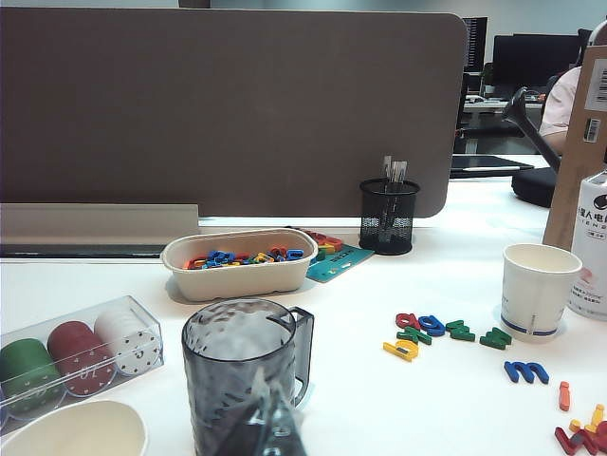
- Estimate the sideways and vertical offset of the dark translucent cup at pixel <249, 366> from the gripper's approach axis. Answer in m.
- Left by 0.029 m and down by 0.124 m
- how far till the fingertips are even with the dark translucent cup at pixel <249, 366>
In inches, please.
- 4.5 in
